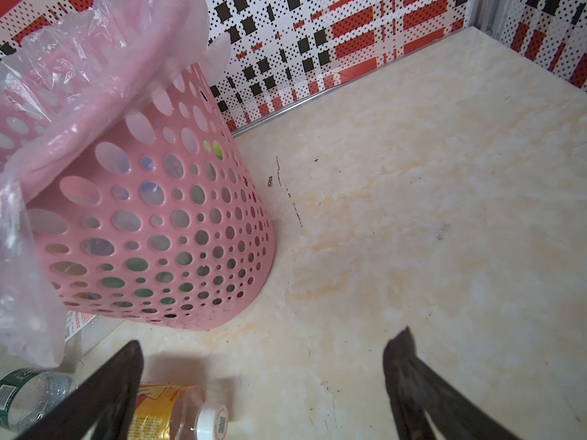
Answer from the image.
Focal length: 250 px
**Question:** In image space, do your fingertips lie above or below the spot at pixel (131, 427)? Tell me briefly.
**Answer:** The fingertips appear above the spot at pixel (131, 427) in the photo.

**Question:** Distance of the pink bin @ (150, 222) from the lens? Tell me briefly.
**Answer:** It's 15.4 centimetres away.

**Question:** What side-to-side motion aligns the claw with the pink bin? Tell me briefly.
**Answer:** Maybe 6.9 centimetres left.

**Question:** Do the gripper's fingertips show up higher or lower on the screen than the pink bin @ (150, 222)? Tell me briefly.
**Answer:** The gripper's fingertips are lower in the picture.

